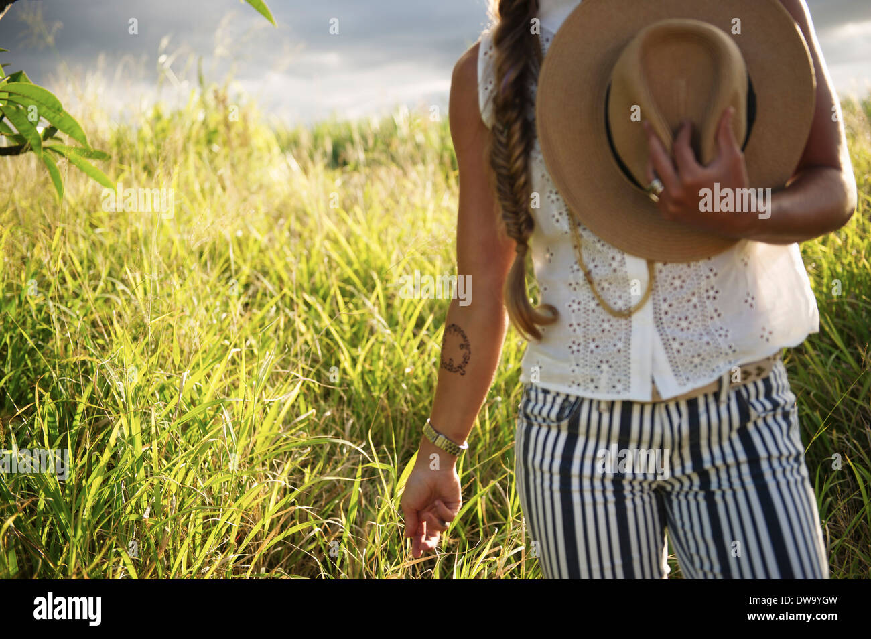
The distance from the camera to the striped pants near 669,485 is 1.21 m.
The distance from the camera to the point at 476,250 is 1.36 m.
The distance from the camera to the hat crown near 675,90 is 1.18 m.
